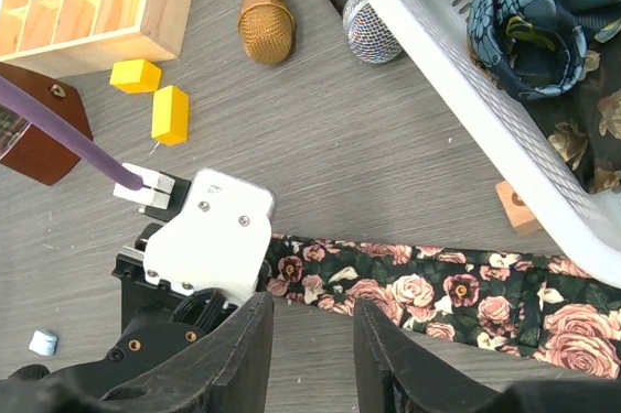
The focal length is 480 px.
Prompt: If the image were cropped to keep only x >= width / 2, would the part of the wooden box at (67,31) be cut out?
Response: Yes.

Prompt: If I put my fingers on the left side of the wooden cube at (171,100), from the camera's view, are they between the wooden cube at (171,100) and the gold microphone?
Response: No.

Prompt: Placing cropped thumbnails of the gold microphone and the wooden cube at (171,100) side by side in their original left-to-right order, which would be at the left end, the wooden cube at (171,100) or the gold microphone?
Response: The wooden cube.

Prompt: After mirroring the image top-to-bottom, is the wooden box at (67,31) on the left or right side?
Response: Left.

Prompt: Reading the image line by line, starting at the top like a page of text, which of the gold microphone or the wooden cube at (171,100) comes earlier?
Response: The gold microphone.

